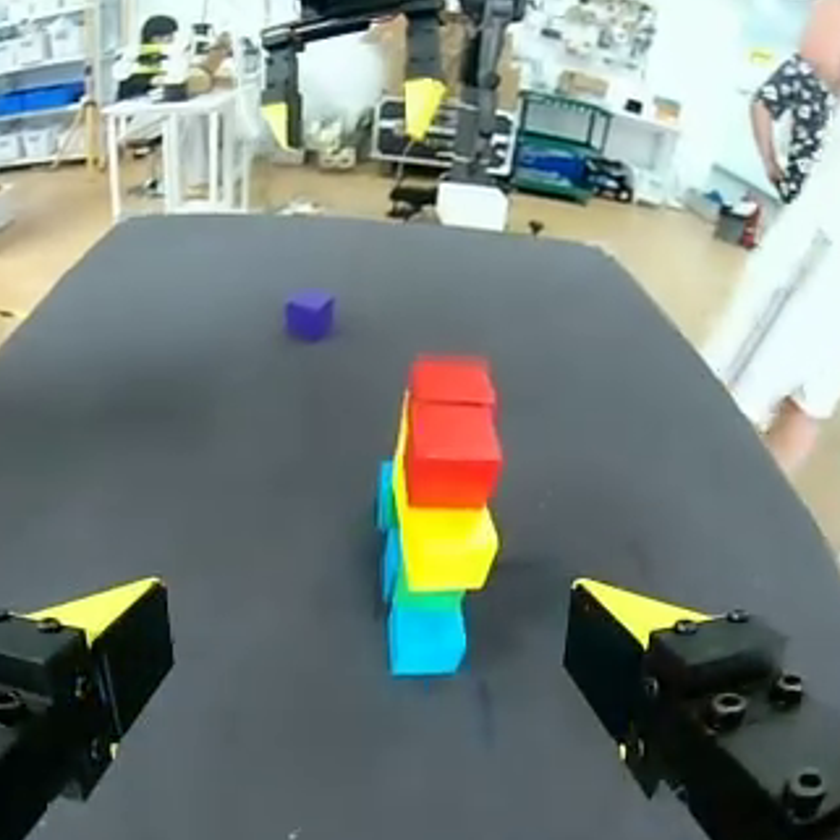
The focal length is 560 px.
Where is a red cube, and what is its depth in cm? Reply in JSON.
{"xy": [456, 459], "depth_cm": 19.3}
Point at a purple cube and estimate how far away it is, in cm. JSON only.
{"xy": [310, 310], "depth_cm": 44.8}
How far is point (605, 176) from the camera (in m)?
3.684
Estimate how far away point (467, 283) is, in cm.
58.1
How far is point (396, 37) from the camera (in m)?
3.084
